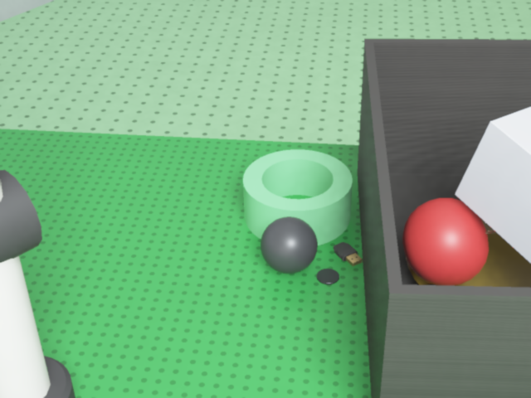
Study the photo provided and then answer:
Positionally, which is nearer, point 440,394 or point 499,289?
point 499,289

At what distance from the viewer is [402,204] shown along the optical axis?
91.6 centimetres

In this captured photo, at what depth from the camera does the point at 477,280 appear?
2.641 ft

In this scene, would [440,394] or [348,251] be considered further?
[348,251]

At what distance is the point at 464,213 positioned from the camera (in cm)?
74.8

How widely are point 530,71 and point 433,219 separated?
0.24 metres

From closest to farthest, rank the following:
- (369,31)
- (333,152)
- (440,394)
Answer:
(440,394), (333,152), (369,31)

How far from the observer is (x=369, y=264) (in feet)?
2.44

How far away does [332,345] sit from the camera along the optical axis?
0.75 metres

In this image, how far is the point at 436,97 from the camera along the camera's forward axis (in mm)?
902

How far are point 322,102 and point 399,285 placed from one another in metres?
2.17

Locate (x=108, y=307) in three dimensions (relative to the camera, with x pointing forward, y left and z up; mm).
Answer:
(794, 150, -104)

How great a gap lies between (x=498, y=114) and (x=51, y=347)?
20.73 inches

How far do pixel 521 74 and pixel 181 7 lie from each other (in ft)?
8.65

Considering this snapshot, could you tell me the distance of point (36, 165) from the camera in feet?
3.28

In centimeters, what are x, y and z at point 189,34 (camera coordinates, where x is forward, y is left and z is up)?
(314.4, 28.7, 62.3)

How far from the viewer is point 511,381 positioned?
593mm
